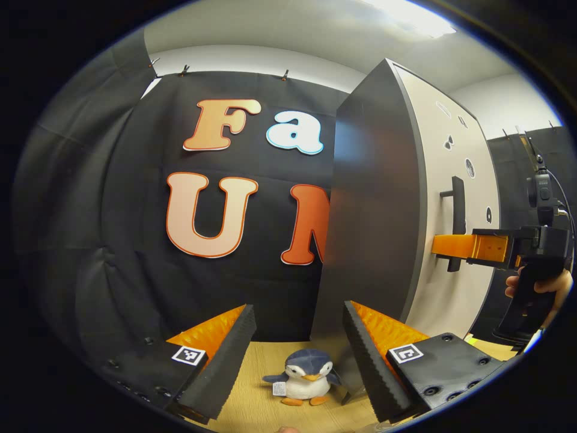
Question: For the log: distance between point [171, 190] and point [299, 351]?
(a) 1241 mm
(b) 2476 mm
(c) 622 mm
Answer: (c)

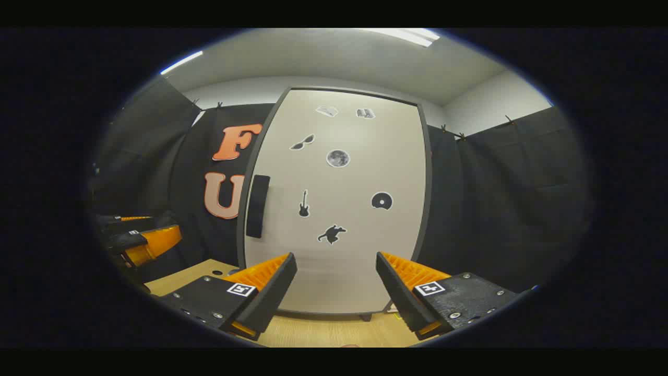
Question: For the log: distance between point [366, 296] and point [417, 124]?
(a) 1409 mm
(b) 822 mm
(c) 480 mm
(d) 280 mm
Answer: (c)

